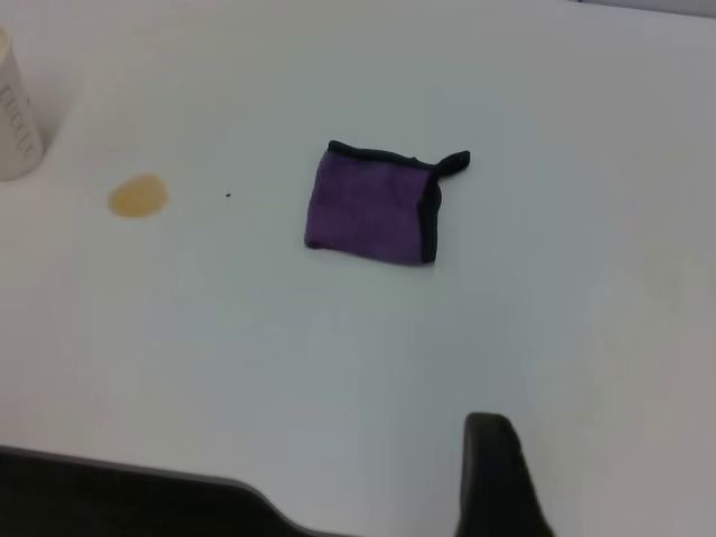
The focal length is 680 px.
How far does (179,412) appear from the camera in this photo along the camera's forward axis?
49.2 centimetres

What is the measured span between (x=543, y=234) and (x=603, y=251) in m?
0.05

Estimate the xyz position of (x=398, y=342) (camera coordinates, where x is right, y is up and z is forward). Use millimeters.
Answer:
(36, -53, 525)

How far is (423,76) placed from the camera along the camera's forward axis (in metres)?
0.69

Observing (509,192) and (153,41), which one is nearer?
(509,192)

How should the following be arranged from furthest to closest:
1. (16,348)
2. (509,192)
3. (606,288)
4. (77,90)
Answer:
(77,90) → (509,192) → (606,288) → (16,348)

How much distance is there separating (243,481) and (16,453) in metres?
0.16

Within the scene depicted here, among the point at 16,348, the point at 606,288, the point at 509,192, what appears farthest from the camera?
the point at 509,192

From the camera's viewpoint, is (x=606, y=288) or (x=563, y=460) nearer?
(x=563, y=460)

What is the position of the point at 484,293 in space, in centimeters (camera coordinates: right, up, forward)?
(10.8, -1.6, 55.1)

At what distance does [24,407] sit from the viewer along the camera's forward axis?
491mm

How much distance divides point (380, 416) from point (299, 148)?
0.27m

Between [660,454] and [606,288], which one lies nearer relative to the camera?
[660,454]

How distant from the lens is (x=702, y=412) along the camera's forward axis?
500 millimetres

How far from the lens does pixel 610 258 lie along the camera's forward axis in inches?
22.50

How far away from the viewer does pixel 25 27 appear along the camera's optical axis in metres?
0.71

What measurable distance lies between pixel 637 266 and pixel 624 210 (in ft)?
0.19

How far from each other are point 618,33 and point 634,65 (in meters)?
0.05

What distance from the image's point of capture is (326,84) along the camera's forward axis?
678 millimetres

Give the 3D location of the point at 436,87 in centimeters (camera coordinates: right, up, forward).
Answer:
(8.4, 18.6, 67.8)

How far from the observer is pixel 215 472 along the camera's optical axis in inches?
18.46

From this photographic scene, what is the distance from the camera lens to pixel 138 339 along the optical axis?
522 millimetres

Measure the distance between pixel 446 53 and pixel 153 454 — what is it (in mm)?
484
